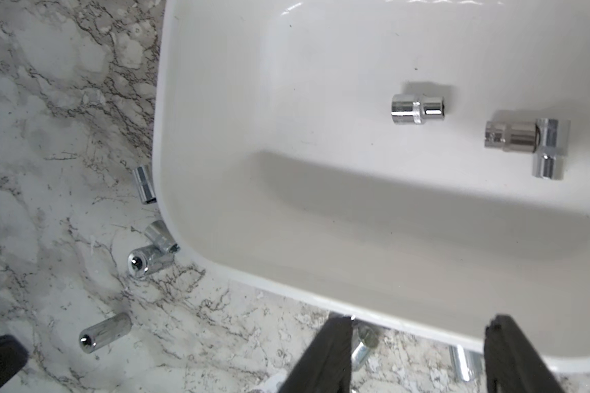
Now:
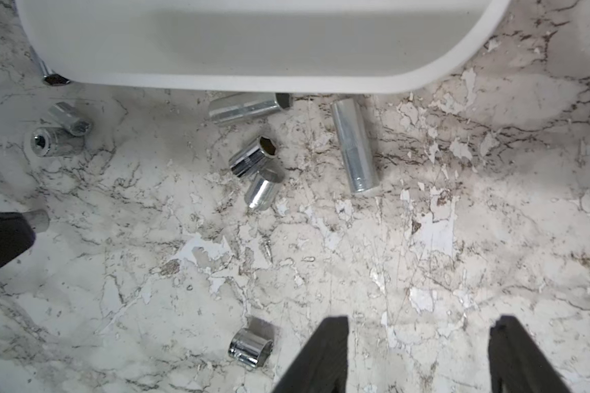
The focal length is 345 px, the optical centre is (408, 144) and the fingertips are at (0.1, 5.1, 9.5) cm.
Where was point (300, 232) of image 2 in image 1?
[391, 391]
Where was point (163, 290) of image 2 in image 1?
out of view
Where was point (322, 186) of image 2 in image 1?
[418, 351]
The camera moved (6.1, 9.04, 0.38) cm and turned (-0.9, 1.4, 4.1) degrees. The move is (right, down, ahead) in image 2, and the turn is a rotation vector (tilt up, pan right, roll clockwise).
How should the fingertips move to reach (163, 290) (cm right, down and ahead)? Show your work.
Match in image 1: out of view, so can't triangulate
Estimated depth: about 24.1 cm
Right of the camera: about -17.2 cm
Down from the camera: about 9.5 cm
From the fingertips = (right, down, depth) - fingertips = (-17.2, 9.5, 24.1) - (0.1, 5.1, 9.5) = (-17.3, 4.4, 14.6) cm
Is that point where the fingertips would close? no
